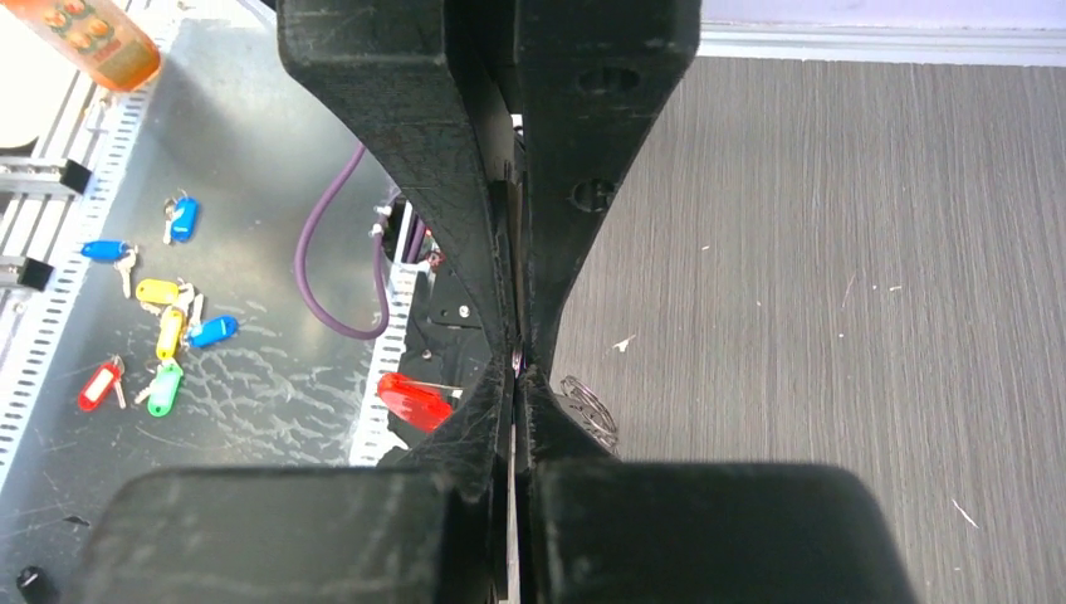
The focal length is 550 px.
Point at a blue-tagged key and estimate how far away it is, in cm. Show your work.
Location: (216, 330)
Edges: (188, 340), (236, 322)
Apparent span = sqrt((236 - 188)^2 + (340 - 322)^2) = 51 px
Real span: about 4.9 cm
Distance = focal length * real span / apparent span = 550 * 4.9 / 51 = 52.8 cm
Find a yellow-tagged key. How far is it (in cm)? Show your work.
Location: (171, 324)
Edges: (167, 358), (174, 309)
Apparent span = sqrt((174 - 167)^2 + (358 - 309)^2) = 49 px
Real span: about 5.0 cm
Distance = focal length * real span / apparent span = 550 * 5.0 / 49 = 56.1 cm
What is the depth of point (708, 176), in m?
0.528
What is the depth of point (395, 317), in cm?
51.6
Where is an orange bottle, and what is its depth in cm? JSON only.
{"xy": [83, 25], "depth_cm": 54.7}
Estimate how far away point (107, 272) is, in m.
0.566
